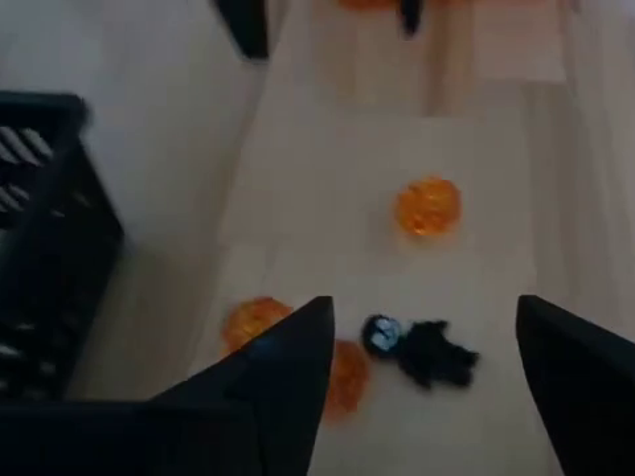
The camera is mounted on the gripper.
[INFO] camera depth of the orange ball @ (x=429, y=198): 14.8 centimetres
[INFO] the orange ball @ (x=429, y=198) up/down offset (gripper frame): up: 1.7 centimetres
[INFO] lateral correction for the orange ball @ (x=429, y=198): right: 0.5 centimetres
